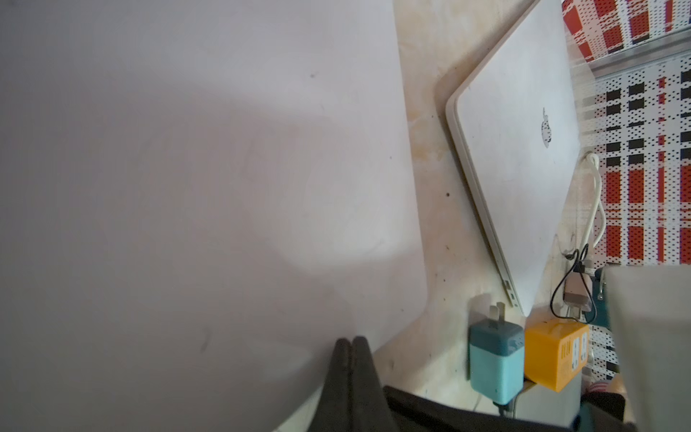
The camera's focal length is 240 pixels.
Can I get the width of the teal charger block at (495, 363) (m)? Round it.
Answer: approx. 0.04m
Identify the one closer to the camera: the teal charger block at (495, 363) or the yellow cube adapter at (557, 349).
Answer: the teal charger block
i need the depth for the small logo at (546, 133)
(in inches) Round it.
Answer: approx. 10in
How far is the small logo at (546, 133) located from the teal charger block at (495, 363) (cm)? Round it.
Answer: approx. 23cm
